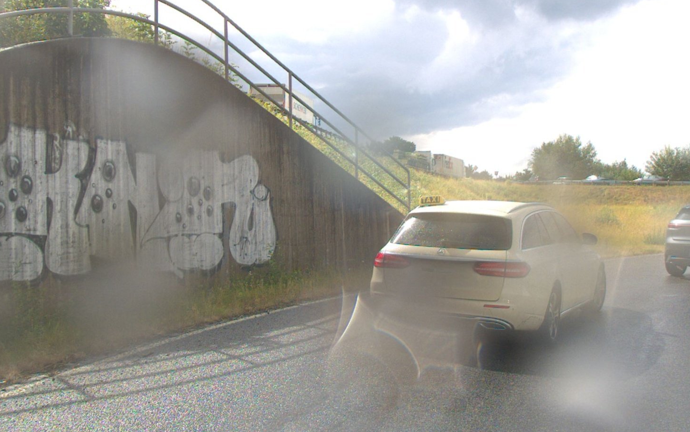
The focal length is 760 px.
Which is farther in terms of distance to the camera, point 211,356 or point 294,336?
point 294,336

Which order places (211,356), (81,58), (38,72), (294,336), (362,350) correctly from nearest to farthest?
(211,356) < (362,350) < (294,336) < (38,72) < (81,58)

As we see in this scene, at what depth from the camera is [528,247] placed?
7.54 m

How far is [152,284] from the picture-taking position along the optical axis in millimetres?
11457

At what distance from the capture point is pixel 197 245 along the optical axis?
1245 centimetres

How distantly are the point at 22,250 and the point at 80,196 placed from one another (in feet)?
3.89

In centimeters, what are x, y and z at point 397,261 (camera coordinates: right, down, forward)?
(53, 43, 774)

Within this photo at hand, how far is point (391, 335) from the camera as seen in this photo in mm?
8280

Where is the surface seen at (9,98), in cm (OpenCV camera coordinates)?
(-406, -135, 912)

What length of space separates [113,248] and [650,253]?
1487 centimetres

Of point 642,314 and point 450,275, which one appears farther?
point 642,314

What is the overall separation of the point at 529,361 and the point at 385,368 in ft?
4.55

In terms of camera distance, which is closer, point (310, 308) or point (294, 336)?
point (294, 336)

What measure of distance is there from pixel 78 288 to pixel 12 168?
1.81 metres

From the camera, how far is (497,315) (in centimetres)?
727

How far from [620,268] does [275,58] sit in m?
8.65

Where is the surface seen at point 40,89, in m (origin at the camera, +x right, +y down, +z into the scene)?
(-3.88, -1.53, 9.62)

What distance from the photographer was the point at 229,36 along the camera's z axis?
13608 millimetres

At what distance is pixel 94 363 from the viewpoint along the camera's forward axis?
22.5 feet

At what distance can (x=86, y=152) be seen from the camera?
10370 mm

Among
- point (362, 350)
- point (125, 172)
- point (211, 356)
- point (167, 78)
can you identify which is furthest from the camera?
point (167, 78)

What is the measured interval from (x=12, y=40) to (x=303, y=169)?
624 centimetres

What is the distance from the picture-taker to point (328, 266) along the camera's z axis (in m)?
15.5
